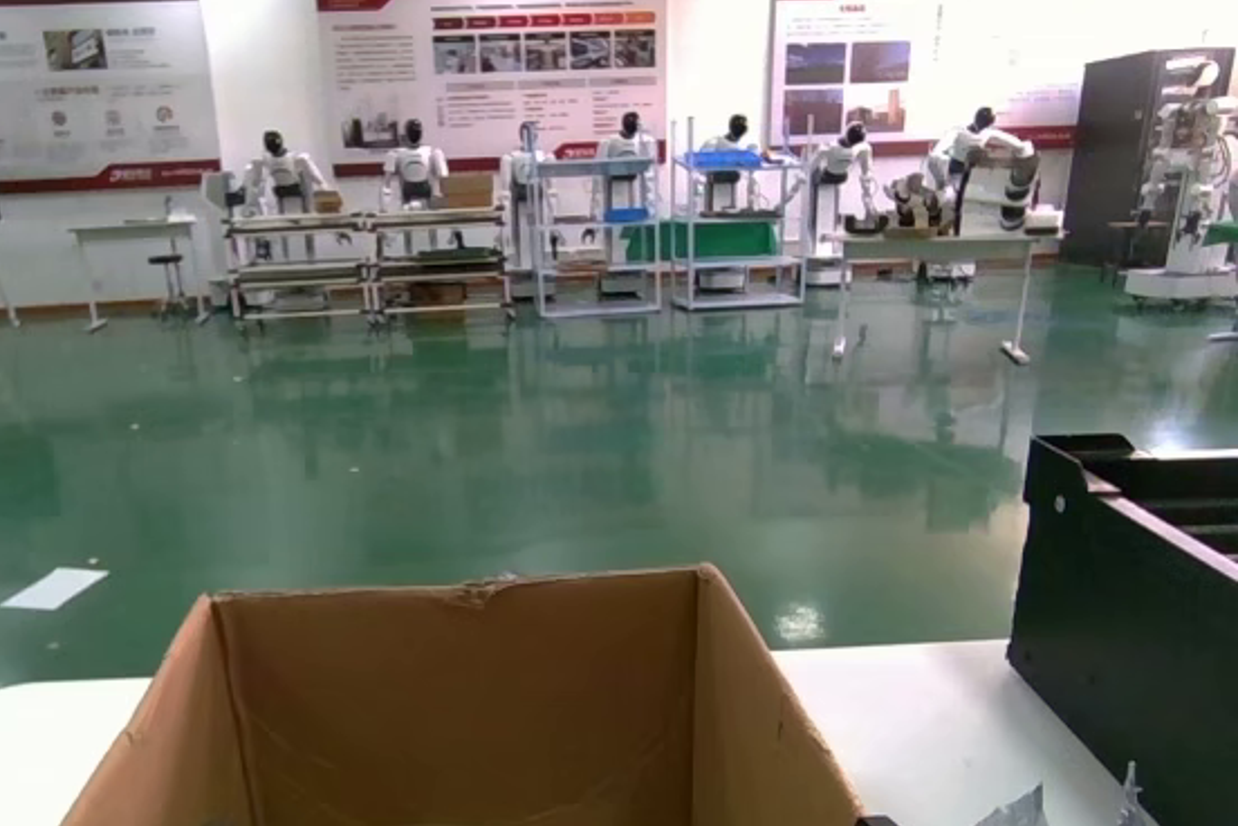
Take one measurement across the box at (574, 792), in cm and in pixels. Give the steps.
True span ≈ 24.5 cm
Edge pixels: (80, 798), (849, 790)
Apparent span = √((849 − 80)² + (798 − 790)²) = 769 px
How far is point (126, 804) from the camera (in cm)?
30.7
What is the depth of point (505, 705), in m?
0.437
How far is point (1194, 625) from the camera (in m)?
0.430
